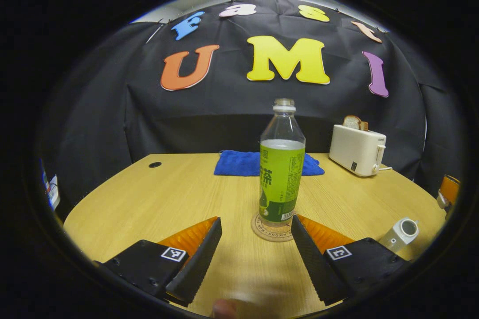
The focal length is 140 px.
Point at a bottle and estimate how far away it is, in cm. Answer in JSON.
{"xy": [283, 141], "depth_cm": 14.5}
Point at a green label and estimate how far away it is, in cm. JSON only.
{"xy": [281, 161], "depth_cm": 14.9}
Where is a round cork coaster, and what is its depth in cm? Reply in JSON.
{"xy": [273, 234], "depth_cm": 17.8}
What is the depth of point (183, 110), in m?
0.48
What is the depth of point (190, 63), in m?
0.42
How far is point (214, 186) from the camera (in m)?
0.32
